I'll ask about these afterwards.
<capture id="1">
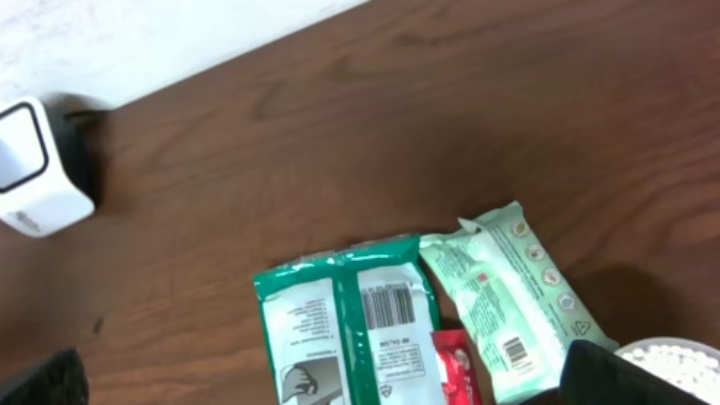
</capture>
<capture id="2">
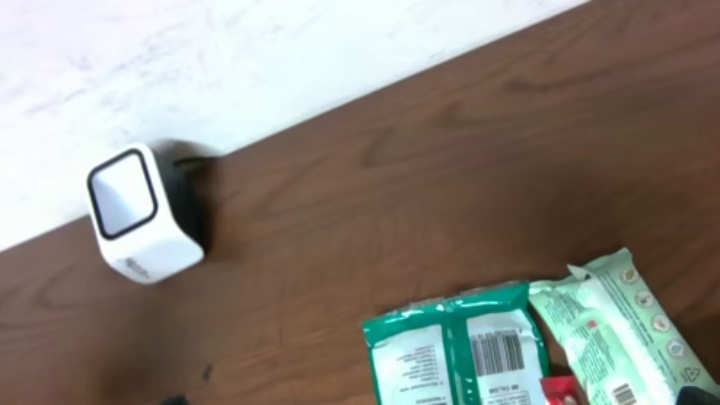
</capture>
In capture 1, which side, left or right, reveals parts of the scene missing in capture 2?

right

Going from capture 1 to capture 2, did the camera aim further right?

no

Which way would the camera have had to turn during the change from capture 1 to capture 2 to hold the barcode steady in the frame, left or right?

right

